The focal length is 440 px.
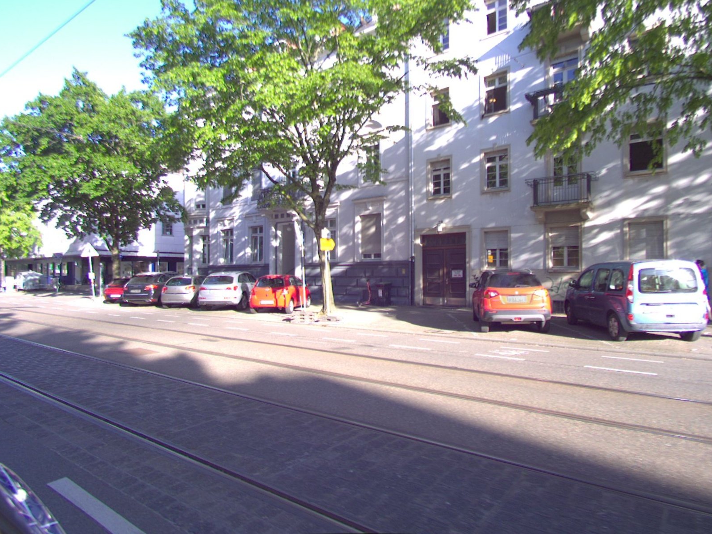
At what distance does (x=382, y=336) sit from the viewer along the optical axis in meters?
12.3

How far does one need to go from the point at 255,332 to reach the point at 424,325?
5158 mm

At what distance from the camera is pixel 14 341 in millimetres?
10905

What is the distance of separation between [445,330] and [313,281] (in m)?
11.9

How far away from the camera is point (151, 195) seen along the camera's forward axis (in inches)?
1087

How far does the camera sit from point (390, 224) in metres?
20.5

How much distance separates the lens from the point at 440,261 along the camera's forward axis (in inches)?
759

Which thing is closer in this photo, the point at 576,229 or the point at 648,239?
the point at 648,239

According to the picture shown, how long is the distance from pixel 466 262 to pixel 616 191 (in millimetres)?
6022

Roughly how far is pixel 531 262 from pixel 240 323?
1102 centimetres

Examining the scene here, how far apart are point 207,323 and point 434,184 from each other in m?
10.9

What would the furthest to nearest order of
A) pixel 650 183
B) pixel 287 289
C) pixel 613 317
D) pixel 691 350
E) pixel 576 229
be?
1. pixel 287 289
2. pixel 576 229
3. pixel 650 183
4. pixel 613 317
5. pixel 691 350

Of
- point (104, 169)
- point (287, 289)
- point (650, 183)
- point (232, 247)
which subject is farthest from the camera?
point (232, 247)

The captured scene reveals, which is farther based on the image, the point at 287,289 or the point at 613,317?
the point at 287,289

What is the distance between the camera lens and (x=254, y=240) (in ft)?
89.0

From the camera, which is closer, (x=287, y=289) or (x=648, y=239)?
(x=648, y=239)

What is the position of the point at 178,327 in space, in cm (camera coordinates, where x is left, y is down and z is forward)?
(571, 189, 1443)

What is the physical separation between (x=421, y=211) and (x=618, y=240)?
7.79m

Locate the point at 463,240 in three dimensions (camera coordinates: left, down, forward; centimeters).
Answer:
(-540, -129, 2208)

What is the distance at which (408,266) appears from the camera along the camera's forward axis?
19792 millimetres

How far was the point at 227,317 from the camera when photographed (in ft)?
59.7

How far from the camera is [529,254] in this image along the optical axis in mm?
16605

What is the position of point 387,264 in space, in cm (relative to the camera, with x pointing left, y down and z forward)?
(-145, -8, 2041)
